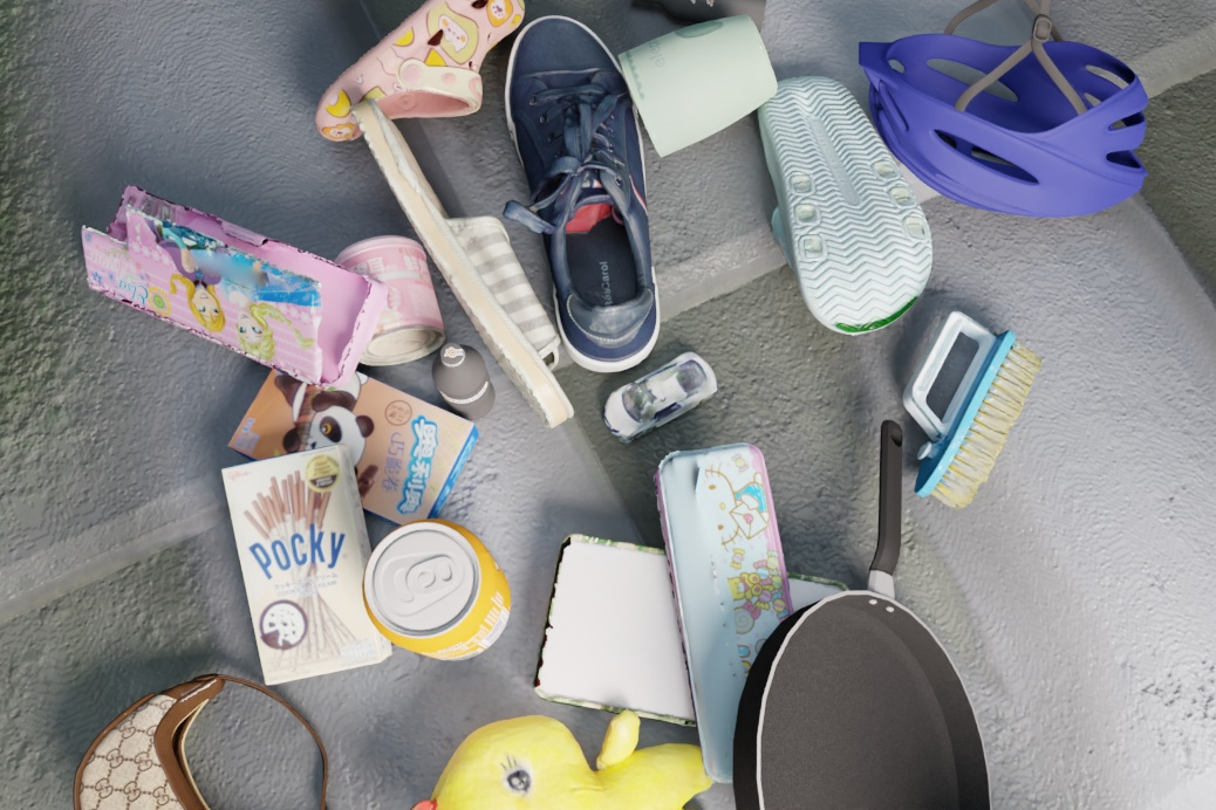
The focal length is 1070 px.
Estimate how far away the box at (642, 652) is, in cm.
73.3
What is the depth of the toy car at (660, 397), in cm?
79.2
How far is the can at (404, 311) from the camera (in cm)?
78.2
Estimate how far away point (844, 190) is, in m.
0.785
